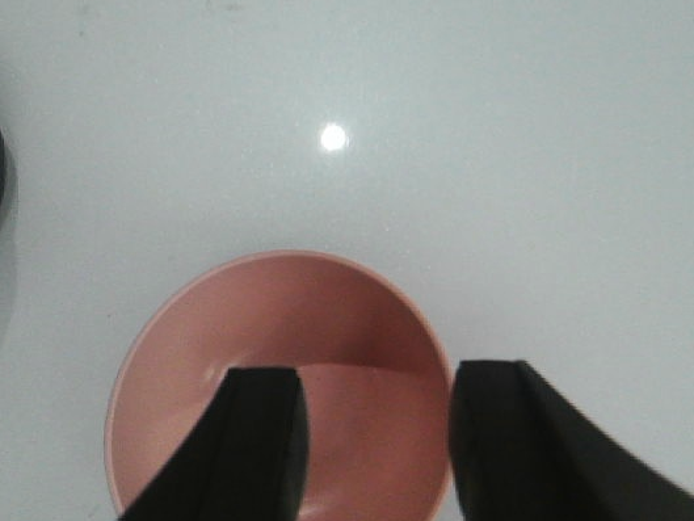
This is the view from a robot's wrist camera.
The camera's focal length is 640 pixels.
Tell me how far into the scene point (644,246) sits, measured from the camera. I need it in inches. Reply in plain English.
I'd estimate 12.7 inches.
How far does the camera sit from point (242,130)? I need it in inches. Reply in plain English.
Around 14.3 inches.
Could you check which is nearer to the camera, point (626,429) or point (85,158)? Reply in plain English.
The nearer one is point (626,429).
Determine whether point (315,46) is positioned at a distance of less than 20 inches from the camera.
yes
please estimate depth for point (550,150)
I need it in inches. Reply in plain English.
The camera is 13.5 inches from point (550,150).
